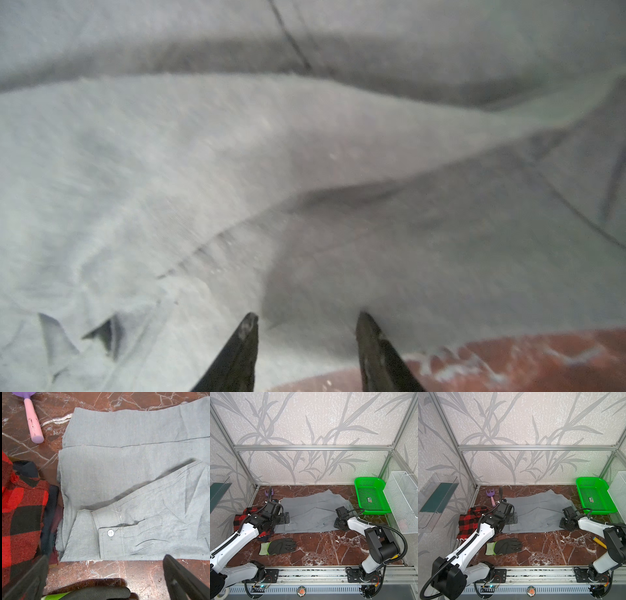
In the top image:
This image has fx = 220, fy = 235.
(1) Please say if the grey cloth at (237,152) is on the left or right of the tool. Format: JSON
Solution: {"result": "left"}
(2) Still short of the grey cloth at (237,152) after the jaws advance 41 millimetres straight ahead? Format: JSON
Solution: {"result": false}
